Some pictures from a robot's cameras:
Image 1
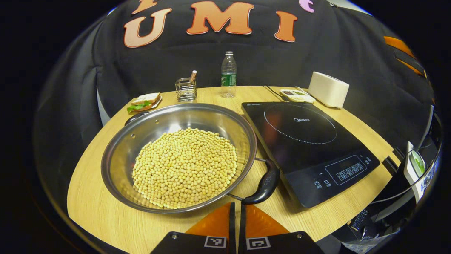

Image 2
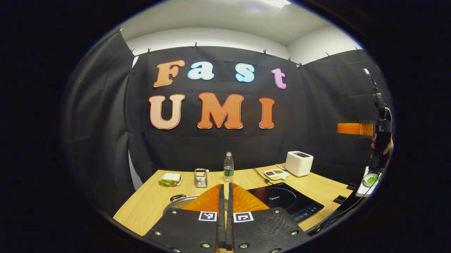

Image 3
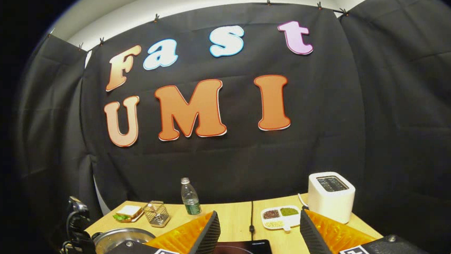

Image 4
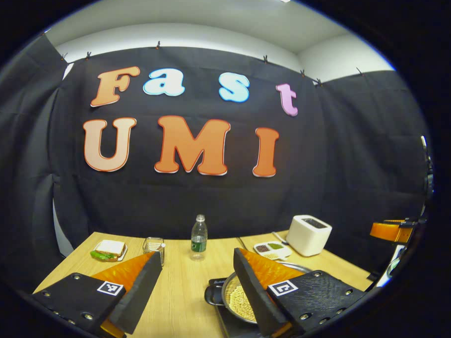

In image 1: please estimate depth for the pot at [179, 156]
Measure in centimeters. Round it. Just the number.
25

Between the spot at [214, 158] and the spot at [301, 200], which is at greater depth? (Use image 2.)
spot at [214, 158]

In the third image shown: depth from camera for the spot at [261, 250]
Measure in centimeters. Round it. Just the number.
32

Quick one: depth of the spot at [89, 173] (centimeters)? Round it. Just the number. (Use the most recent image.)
53

